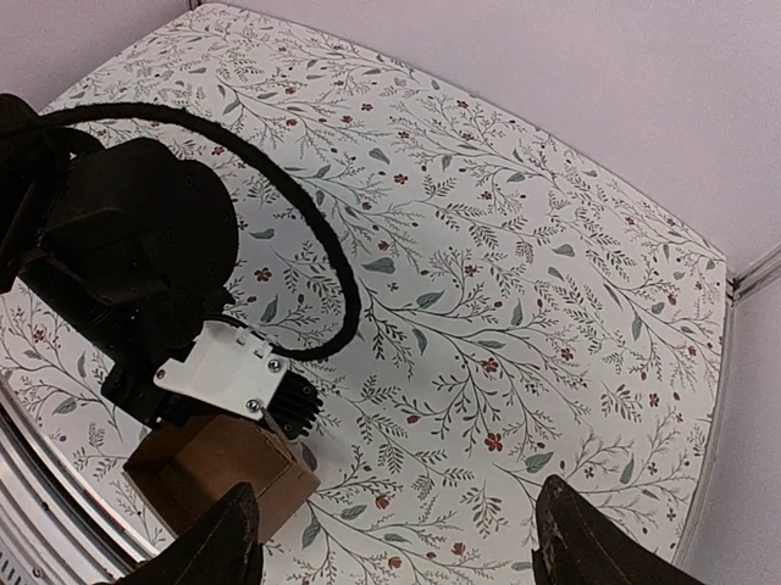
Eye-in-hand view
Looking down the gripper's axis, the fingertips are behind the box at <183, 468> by 16 centimeters.
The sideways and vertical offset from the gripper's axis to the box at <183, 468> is 18 centimeters to the left and 19 centimeters down.
